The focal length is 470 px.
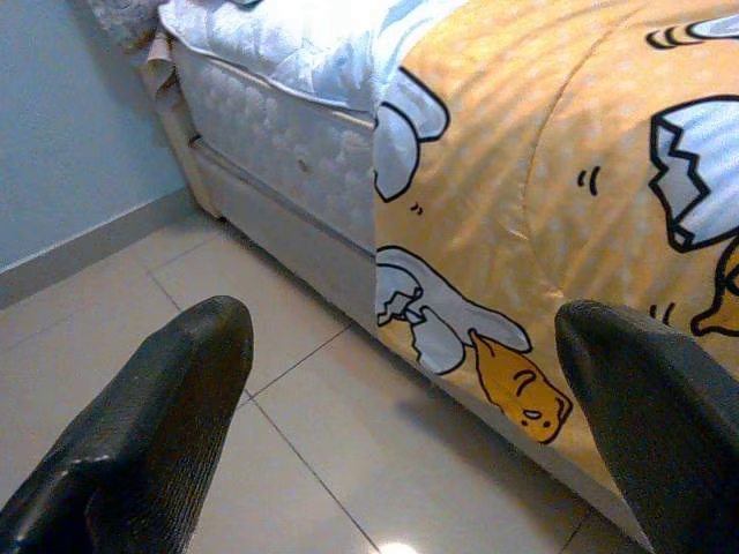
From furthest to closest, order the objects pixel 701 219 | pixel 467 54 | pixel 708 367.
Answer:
pixel 467 54
pixel 701 219
pixel 708 367

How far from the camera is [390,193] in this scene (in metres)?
0.564

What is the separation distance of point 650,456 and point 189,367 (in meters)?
0.073

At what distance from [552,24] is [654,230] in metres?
0.215

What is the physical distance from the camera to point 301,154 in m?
0.748

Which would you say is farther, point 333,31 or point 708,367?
point 333,31

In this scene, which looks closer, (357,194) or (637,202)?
(637,202)

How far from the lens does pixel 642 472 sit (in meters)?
0.076

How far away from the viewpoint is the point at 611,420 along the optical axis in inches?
3.34

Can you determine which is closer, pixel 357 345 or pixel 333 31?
pixel 333 31

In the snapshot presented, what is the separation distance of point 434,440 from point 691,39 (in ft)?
2.095

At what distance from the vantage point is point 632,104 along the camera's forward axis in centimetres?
34.5

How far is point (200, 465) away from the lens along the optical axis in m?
0.076

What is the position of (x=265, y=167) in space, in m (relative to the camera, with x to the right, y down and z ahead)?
(-0.206, -0.202, 0.908)

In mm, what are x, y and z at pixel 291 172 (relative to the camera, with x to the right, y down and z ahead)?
(-139, -174, 817)

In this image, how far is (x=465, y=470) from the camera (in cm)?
73.7

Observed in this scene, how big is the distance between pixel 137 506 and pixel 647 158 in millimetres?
377

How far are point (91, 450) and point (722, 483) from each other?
0.079 m

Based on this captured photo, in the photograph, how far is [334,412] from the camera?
84.7 cm

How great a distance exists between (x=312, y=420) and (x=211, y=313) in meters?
0.802

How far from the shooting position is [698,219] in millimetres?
322

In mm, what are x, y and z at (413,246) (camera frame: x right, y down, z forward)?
(52, -32, 575)

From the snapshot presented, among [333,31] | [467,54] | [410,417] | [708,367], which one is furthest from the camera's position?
[410,417]
